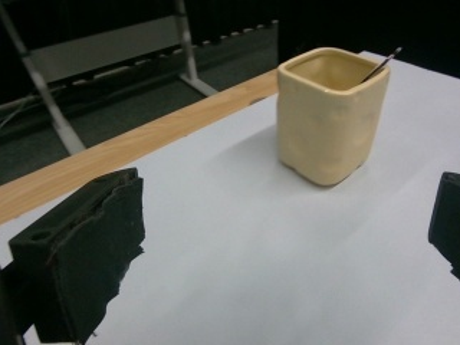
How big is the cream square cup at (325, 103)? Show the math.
True span ~ 13.6 cm
Endpoints: (307, 179), (339, 49)
Span in the image = sqrt((339 - 307)**2 + (179 - 49)**2) = 134 px
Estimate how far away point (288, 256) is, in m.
0.265
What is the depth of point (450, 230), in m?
0.084
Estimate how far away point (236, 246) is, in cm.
27.5
